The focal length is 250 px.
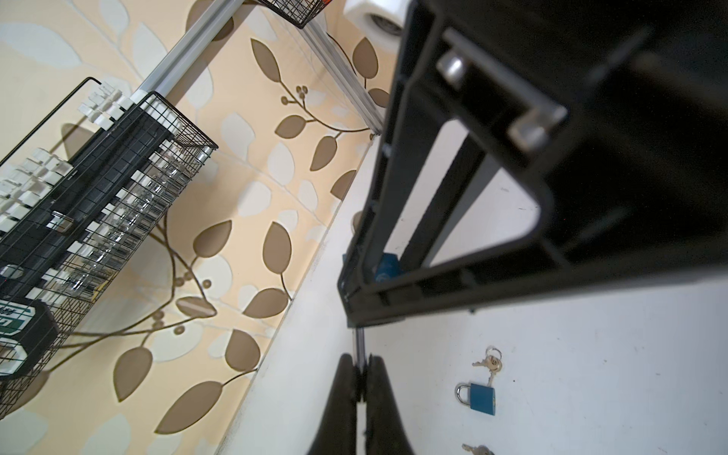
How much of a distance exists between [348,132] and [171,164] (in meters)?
0.471

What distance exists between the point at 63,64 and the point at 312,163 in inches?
16.33

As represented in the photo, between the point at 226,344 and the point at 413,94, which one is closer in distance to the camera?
the point at 413,94

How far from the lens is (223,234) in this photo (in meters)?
0.522

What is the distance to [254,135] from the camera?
544mm

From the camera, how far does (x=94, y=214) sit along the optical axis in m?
0.286

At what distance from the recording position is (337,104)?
676mm

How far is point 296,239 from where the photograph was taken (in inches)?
24.83

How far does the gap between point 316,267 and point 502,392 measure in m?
0.429

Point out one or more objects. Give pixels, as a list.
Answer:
- thin metal strip (359, 345)

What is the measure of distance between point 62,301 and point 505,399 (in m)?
0.502

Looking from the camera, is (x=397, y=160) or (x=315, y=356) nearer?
(x=397, y=160)

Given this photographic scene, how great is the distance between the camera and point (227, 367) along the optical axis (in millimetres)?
548

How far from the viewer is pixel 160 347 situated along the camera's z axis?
0.467 metres

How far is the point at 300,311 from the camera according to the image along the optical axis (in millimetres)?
567

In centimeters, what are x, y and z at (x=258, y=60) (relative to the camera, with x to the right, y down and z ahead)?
(-22.2, -33.0, 53.5)

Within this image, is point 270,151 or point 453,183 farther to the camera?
point 270,151

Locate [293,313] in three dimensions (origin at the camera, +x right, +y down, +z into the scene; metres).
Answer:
(-0.159, 0.182, 0.577)
